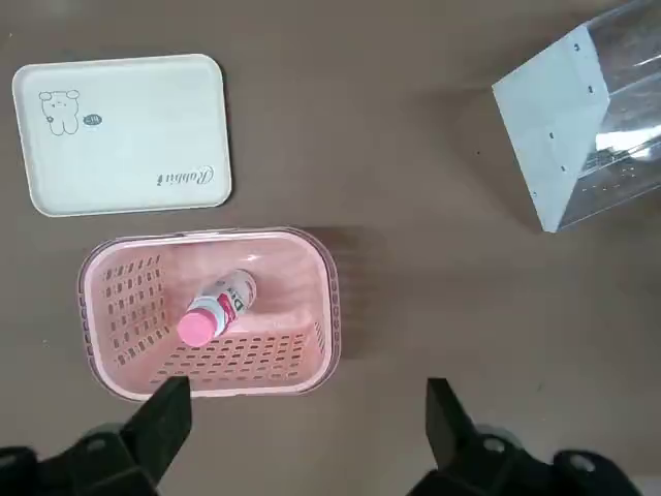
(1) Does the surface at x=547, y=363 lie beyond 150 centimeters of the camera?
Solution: no
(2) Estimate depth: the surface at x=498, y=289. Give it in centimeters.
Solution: 63.6 centimeters
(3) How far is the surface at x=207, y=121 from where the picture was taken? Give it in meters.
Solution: 0.595 meters
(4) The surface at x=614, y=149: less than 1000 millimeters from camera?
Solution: yes
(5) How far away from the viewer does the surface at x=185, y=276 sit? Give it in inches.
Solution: 24.7 inches
